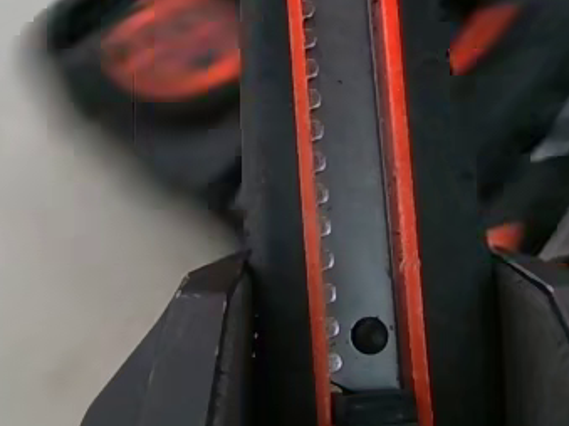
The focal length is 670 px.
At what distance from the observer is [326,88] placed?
106 millimetres

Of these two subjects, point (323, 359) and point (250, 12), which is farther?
point (250, 12)

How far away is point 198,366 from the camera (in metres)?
0.067

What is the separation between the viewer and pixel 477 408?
8.4cm

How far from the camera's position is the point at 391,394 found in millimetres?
86

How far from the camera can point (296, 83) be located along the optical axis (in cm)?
10.3

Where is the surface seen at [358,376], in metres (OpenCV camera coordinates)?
(0.010, 0.022, 0.089)

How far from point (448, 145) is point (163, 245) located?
0.144 m

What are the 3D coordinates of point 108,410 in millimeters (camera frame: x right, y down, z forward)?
(-17, 19, 64)

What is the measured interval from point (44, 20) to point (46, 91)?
2.7cm

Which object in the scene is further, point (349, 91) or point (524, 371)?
point (349, 91)

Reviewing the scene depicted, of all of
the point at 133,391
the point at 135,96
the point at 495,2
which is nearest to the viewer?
the point at 133,391

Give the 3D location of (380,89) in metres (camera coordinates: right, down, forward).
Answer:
(0.015, -0.019, 0.103)

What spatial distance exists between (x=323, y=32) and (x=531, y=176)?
0.483 feet

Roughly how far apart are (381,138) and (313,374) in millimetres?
37

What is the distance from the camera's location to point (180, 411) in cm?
6.3

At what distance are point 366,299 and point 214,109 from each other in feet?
0.482

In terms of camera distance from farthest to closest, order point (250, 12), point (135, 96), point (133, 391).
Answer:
point (135, 96)
point (250, 12)
point (133, 391)

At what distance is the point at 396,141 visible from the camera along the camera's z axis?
0.320 feet

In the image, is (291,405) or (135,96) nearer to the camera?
(291,405)

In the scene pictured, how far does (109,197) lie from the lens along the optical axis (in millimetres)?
233

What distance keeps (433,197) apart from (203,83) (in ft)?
0.494

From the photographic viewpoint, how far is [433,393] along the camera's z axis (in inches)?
3.34
